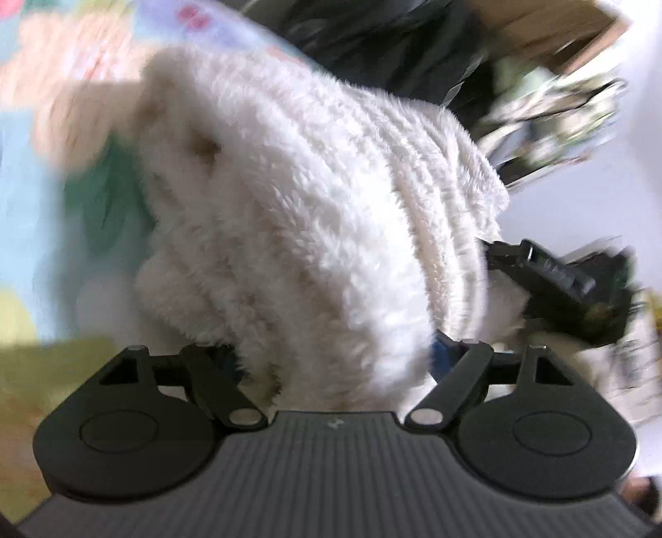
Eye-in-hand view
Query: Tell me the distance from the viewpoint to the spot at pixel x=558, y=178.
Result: I'd say 218.3 centimetres.
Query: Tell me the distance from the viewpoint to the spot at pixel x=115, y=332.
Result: I'd say 10.2 centimetres.
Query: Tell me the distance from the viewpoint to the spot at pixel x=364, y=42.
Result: I'd say 61.3 centimetres.
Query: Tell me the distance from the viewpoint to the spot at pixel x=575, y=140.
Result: I'd say 105.9 centimetres.
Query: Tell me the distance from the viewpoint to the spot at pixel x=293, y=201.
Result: I'd say 9.0 centimetres.
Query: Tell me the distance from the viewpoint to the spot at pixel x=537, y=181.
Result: I'd say 228.6 centimetres.
